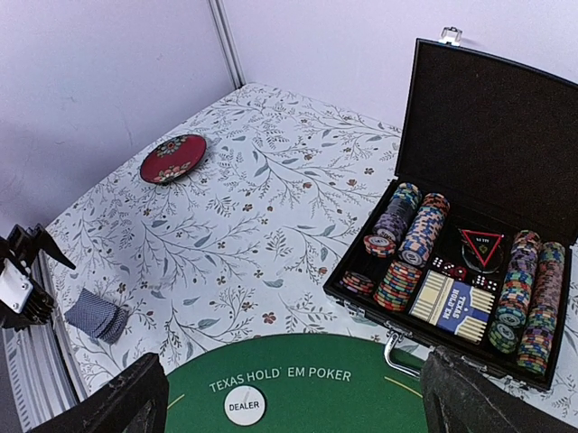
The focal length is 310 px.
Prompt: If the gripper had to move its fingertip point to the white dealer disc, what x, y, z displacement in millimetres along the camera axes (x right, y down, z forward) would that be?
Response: (-51, 156, 205)

